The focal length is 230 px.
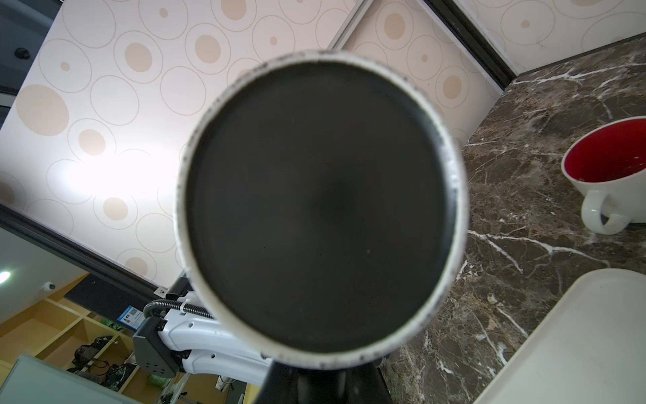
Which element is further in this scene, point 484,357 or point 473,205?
point 473,205

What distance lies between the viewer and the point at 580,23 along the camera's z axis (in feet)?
1.450

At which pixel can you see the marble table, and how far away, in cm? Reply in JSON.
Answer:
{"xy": [524, 227], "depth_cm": 36.2}

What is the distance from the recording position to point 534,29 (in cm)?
50.2

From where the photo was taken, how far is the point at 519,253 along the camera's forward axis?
1.142 feet

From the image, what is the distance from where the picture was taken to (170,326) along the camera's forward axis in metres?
0.301

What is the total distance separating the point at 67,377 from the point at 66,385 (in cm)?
4.8

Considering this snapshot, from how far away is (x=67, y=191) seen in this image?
0.560 meters

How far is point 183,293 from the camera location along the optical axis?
35.0 centimetres

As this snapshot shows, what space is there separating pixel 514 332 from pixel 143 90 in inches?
32.90

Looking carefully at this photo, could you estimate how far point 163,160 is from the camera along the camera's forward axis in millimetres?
576

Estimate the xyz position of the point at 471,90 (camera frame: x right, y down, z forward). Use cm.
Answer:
(42.7, -29.4, 64.7)

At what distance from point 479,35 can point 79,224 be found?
112.9cm

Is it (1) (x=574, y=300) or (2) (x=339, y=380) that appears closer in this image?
(2) (x=339, y=380)

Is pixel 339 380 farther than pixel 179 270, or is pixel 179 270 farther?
pixel 179 270

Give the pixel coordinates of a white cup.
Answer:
(621,199)

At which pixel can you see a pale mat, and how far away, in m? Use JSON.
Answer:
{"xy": [587, 342], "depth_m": 0.240}

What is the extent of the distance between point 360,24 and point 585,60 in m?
0.469

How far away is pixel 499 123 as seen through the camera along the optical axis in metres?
0.543

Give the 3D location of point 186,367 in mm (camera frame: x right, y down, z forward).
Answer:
(-199, 229, 330)
